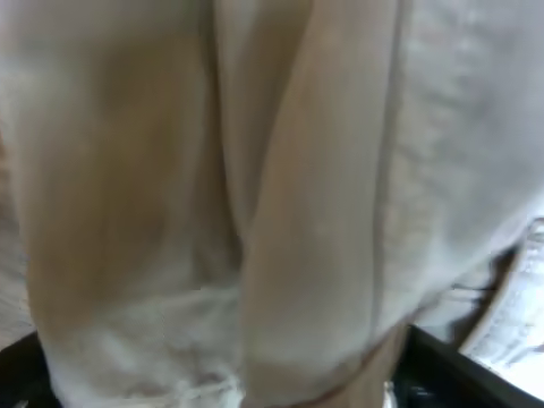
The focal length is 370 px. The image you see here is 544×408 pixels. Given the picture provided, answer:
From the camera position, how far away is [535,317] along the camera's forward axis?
0.406ft

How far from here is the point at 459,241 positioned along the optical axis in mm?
110

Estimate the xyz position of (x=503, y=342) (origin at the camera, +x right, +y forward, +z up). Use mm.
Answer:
(74, 124, -45)

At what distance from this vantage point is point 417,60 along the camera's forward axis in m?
0.091

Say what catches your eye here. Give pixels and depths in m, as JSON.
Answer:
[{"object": "beige fabric", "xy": [213, 170], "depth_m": 0.092}]

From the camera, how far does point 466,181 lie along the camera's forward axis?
0.347 ft

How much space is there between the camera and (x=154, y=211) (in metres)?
0.090

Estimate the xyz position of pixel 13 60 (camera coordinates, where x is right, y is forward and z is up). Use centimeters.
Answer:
(-5.7, 7.5, 3.1)

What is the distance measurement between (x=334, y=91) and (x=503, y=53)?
0.045 m

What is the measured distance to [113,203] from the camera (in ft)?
0.289

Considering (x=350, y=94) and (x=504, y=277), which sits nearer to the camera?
(x=350, y=94)

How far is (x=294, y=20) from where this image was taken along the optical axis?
0.083m

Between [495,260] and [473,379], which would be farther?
[495,260]

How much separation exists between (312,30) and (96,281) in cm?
8.0

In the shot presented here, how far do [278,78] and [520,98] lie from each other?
6.4 cm

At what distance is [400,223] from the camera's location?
0.332ft

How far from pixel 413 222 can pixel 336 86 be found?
1.70 inches

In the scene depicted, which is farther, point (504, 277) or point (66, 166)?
point (504, 277)
